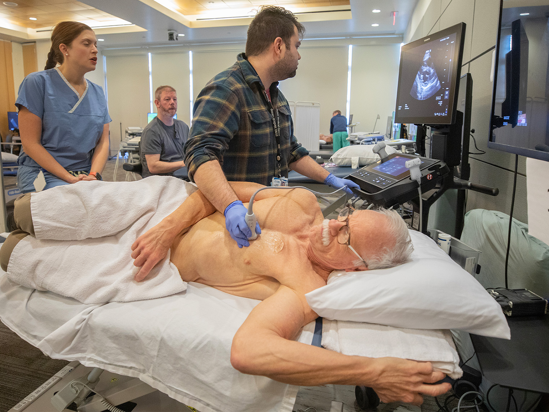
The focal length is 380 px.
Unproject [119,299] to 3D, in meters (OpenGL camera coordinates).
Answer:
(-0.50, -0.30, -1.21)

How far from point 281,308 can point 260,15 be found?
121cm

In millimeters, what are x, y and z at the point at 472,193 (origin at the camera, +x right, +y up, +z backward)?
(1085, 71, -2167)

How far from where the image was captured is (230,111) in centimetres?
148

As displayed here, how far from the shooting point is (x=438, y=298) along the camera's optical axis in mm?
1012

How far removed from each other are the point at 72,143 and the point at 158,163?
1.32 metres

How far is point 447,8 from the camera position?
10.7 ft

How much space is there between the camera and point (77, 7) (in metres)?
7.48

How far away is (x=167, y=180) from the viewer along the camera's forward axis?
1529 millimetres

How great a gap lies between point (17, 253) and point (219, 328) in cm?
77

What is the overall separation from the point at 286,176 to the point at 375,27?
7399 millimetres

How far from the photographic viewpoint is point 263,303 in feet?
3.58

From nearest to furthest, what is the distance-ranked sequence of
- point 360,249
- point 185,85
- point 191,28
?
point 360,249 → point 191,28 → point 185,85

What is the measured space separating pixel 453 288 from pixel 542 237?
24cm

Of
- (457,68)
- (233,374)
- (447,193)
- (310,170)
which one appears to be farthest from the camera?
(447,193)

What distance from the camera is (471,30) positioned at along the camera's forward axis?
2.38m

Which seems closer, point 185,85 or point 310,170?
point 310,170

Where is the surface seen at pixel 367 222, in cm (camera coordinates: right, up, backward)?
(29, -5, -121)

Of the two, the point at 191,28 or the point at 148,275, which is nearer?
the point at 148,275

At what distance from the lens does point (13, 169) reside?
5.37m

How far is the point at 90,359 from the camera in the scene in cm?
114

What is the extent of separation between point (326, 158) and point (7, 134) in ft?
28.0
